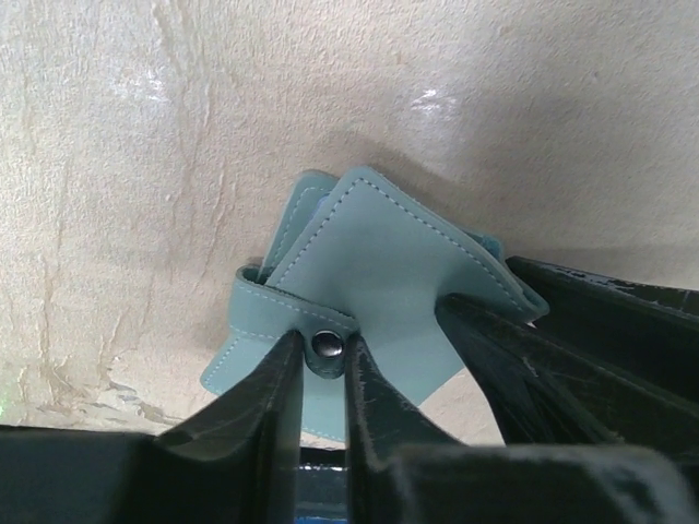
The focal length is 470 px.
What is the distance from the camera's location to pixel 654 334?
102 mm

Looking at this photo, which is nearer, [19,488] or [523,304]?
[19,488]

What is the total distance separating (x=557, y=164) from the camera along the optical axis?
12.8cm

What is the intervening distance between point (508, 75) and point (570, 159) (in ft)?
0.102

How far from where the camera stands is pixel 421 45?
0.109 meters

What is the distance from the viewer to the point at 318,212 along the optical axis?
123 millimetres

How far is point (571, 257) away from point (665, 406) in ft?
0.244

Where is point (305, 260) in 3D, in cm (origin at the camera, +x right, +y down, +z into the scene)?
(-1.2, 0.0, 13.1)

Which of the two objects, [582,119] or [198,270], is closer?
[582,119]

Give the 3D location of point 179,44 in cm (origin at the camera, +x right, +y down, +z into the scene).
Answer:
(-3.9, -5.0, 10.8)

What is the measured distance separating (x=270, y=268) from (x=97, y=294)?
0.065 metres

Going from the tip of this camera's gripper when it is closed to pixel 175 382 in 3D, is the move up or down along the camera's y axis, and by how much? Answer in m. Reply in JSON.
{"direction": "down", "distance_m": 0.024}

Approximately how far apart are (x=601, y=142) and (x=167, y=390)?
0.598 feet

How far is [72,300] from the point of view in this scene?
0.532 ft

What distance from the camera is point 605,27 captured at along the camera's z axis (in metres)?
0.106

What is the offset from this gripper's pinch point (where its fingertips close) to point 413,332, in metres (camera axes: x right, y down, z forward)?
(0.028, -0.003, 0.000)

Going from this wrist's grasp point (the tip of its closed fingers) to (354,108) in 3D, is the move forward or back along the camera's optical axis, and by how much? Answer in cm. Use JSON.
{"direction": "back", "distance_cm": 3.0}

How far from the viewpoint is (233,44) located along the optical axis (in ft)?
0.356

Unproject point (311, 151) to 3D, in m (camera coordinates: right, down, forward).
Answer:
(-0.010, -0.030, 0.126)

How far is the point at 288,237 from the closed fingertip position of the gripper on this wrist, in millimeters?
36

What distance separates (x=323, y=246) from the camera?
0.422ft

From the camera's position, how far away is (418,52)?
0.359 ft

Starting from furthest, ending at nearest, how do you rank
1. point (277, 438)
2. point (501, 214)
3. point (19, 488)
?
1. point (501, 214)
2. point (277, 438)
3. point (19, 488)

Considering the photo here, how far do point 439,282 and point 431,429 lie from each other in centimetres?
6.2

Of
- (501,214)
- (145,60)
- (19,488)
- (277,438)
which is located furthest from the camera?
(501,214)

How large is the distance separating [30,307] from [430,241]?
14.2cm

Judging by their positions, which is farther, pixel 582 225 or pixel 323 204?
pixel 582 225
